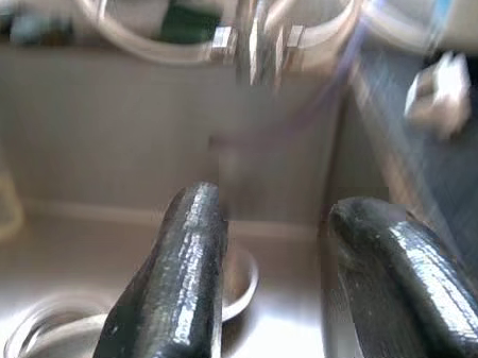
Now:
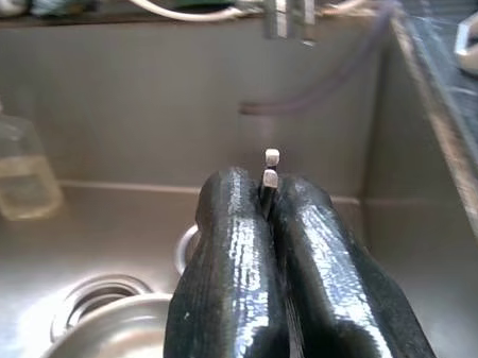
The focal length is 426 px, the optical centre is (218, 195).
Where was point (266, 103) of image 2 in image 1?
[233, 137]
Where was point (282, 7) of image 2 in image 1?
[252, 55]
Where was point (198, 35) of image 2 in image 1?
[172, 70]
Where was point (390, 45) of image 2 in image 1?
[349, 93]
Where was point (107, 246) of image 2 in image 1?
[69, 270]
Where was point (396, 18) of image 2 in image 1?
[355, 69]
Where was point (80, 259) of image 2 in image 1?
[39, 282]
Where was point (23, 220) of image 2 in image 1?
out of view
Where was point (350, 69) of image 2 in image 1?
[312, 111]
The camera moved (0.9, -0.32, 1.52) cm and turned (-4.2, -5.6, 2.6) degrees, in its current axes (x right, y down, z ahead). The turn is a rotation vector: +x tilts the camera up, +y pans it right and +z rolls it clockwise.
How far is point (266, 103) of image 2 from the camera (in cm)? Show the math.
Same point in image 1: (233, 137)
Lens distortion: small
Without the rotation = (233, 137) rotated by (4.2, 5.6, -2.6) degrees = (272, 103)
Parallax in x = 272 − 266 = 6 px, too small to triangulate
Depth ≈ 47.0 cm
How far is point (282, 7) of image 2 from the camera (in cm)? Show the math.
Same point in image 1: (252, 55)
Lens distortion: small
Without the rotation = (252, 55) rotated by (4.2, 5.6, -2.6) degrees = (289, 15)
Parallax in y = 15 − 7 = 8 px, too small to triangulate
Depth ≈ 29.6 cm
